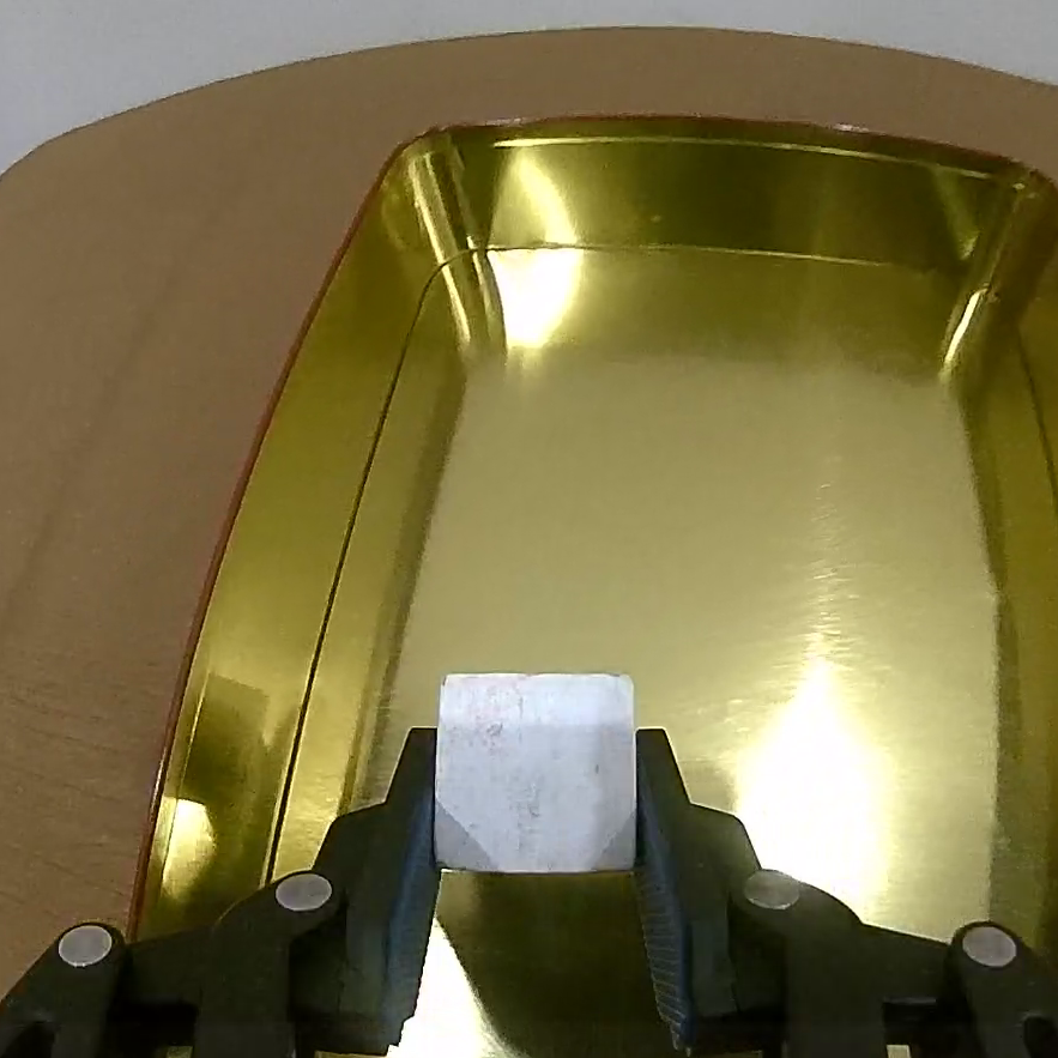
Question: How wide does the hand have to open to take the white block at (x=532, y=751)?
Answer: 0.029 metres

